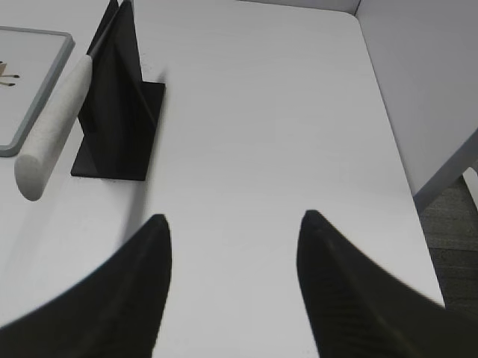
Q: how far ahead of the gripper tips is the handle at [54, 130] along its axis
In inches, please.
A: 5
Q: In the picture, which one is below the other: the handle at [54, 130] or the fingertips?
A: the fingertips
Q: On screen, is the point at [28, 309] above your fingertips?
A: no
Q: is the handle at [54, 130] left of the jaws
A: yes
